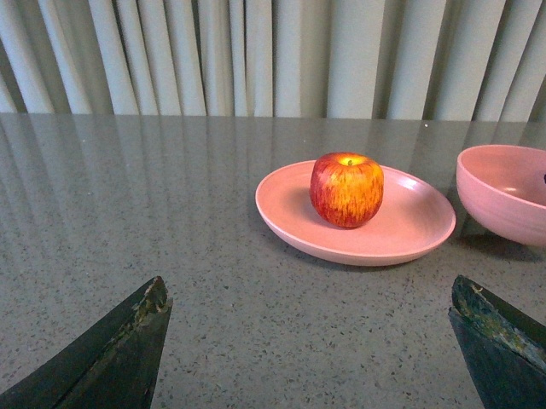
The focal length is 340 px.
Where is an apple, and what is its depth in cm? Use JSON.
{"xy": [347, 190], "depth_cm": 29.9}
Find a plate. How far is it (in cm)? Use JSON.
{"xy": [401, 234], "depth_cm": 32.9}
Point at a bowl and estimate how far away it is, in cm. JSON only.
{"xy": [503, 196], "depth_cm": 26.9}
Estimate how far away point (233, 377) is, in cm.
20.1
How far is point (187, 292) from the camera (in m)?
0.263
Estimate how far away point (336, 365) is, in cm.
20.9
